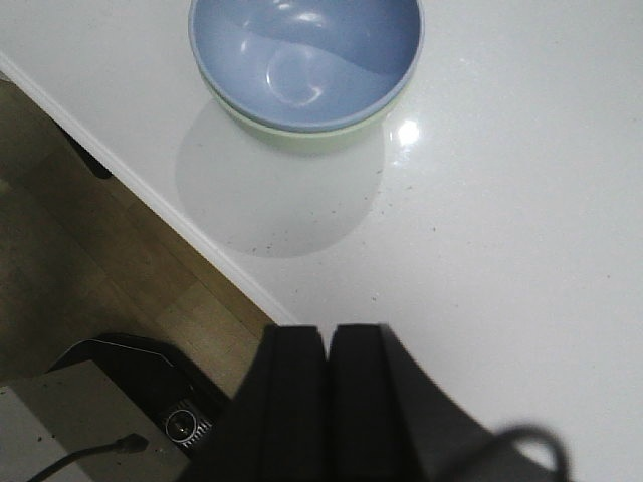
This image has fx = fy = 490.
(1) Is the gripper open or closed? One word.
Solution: Closed
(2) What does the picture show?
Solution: A dark gripper reaches over a white table with a blue bowl near its edge, above a brown wood-look floor.
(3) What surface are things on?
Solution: A white tabletop
(4) Tell me if the point at 301,138 is nearer to the camera than 10 cm. Answer yes or no.
Solution: no
